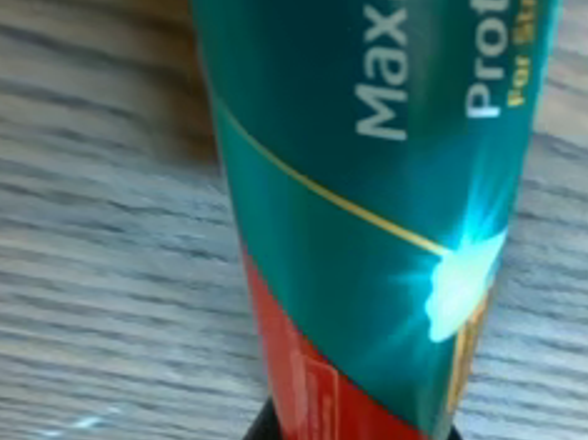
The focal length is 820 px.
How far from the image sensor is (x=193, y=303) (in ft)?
0.298

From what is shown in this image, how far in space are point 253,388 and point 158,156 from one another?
0.035 m

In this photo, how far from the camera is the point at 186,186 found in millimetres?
80

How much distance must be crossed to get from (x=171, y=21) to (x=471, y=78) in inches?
1.11

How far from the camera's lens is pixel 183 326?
9.3 centimetres

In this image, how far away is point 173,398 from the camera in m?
0.102

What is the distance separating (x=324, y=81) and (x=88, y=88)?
2.9 centimetres

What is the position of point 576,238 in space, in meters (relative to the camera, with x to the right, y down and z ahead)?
(0.028, 0.002, 0.079)

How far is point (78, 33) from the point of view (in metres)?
0.071

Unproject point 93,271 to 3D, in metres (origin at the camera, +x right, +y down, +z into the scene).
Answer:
(-0.021, 0.005, 0.089)

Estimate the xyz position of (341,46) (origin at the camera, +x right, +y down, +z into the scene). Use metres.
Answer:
(0.003, -0.011, 0.052)

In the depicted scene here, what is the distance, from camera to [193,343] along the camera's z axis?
95mm

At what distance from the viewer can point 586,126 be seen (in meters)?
0.071

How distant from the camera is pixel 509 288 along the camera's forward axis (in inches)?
3.33

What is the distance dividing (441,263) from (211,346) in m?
0.042

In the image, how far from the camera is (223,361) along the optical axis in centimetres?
9.7

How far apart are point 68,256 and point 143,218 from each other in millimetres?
10

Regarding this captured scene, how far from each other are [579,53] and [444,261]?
0.022 metres
